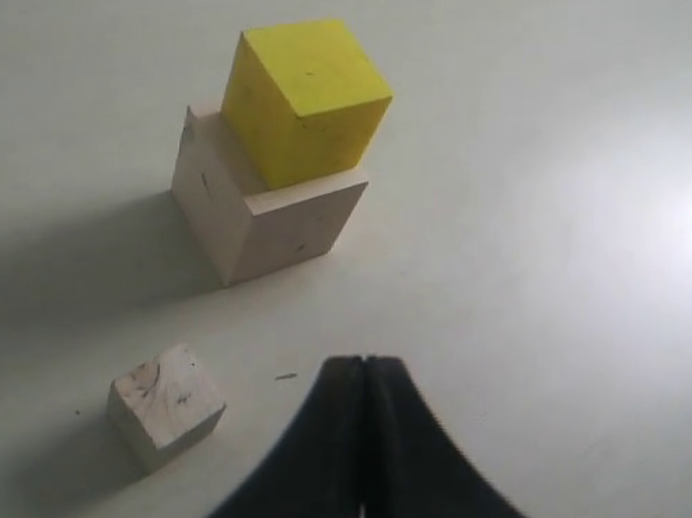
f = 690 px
Determine whether the small cube @ (164, 406) is narrower than 2 cm.
=> no
Give your best guess for how wide the yellow cube @ (307, 98) is. In cm, please.
=> I'd put it at 7.9 cm.
